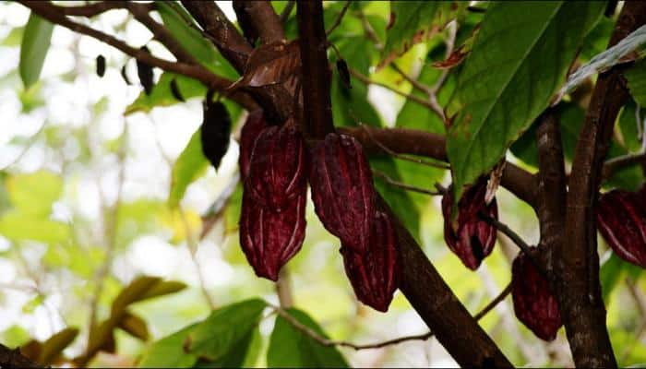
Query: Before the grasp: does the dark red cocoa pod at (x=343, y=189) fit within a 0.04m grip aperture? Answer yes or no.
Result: No.
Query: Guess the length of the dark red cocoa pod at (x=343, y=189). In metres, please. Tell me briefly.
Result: Looks like 0.14m.
